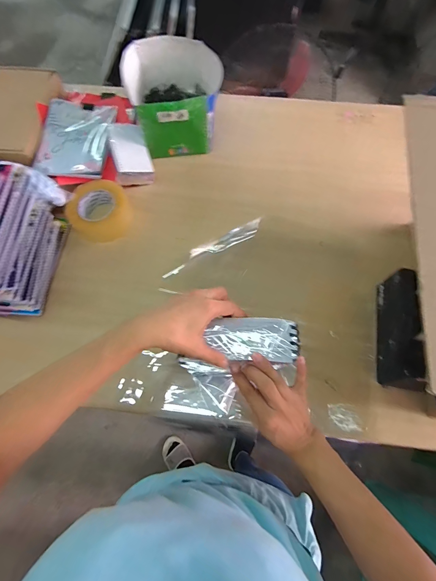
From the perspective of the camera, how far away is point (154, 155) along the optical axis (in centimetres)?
75.2

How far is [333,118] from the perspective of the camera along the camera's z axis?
85.2cm

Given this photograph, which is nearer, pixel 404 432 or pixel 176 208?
pixel 404 432

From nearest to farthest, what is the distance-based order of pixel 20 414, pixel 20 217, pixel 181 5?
pixel 20 414 → pixel 20 217 → pixel 181 5

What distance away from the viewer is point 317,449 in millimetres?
392

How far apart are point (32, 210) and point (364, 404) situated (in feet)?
2.477

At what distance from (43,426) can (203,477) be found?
23.2cm

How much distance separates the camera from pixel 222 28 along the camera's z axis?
1.901 metres

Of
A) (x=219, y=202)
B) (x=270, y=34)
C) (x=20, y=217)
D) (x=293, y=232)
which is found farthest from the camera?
(x=270, y=34)

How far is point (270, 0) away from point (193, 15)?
497mm

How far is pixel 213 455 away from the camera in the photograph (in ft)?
4.683

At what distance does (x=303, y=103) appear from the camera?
872mm

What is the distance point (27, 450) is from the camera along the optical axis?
308 mm

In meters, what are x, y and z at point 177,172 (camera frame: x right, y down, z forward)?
(-0.102, -0.300, 0.763)

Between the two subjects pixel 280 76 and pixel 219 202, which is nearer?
pixel 219 202

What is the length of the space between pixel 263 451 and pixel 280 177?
1.127 meters

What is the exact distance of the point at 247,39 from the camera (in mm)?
915

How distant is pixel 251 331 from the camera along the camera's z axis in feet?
1.313

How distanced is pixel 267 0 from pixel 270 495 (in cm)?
240.8

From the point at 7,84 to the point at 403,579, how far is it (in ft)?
4.039

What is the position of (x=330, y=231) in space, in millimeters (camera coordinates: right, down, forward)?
(248, -131, 666)

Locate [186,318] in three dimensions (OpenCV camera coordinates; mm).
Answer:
(-35, 31, 336)

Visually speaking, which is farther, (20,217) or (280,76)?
(280,76)
